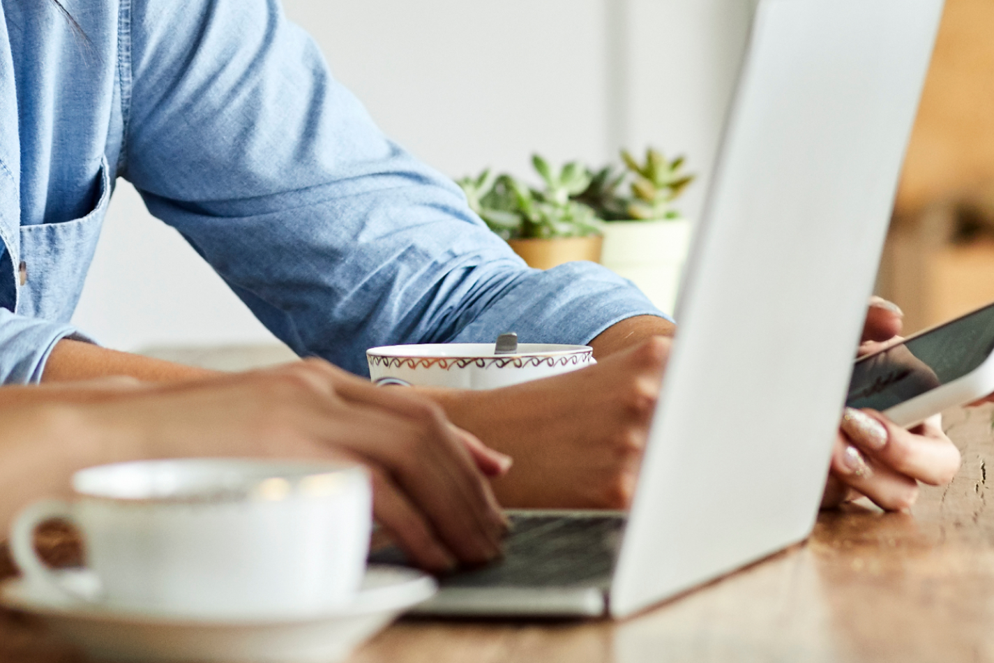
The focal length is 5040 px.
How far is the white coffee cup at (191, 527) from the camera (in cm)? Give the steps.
Opposite edges: (10, 536), (370, 536)
Real size ≈ 13.7 cm
Apparent size = 370 - 10 = 360 px
Distance from the camera = focal length · real size / apparent size = 5040 · 13.7 / 360 = 191.8 cm
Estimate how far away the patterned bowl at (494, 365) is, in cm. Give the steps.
Opposite edges: (368, 365), (591, 363)
Real size ≈ 9.9 cm
Apparent size = √((591 - 368)² + (365 - 363)²) = 223 px
Distance from the camera = focal length · real size / apparent size = 5040 · 9.9 / 223 = 223.7 cm
